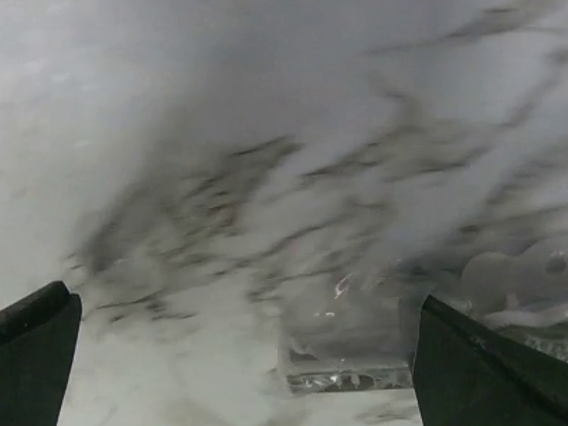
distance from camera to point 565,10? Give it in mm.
about 112 mm

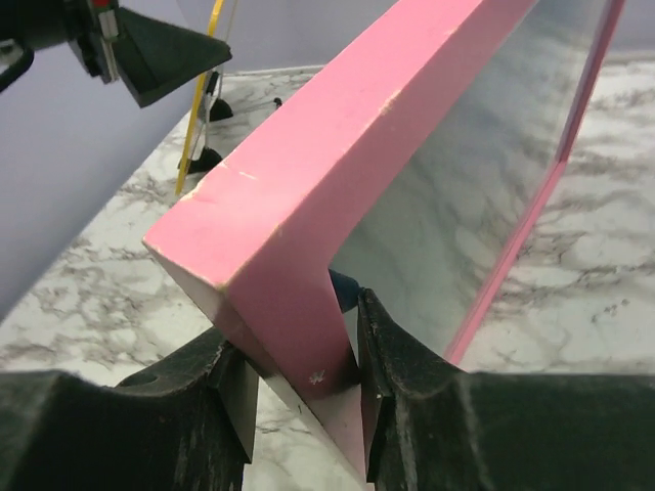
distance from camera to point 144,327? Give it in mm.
about 485 mm

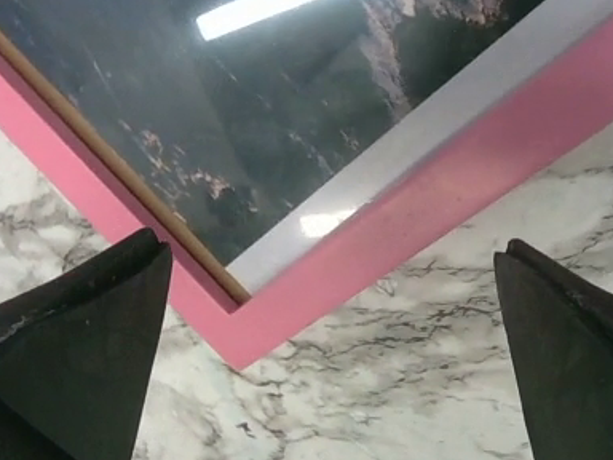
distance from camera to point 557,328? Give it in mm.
about 105 mm

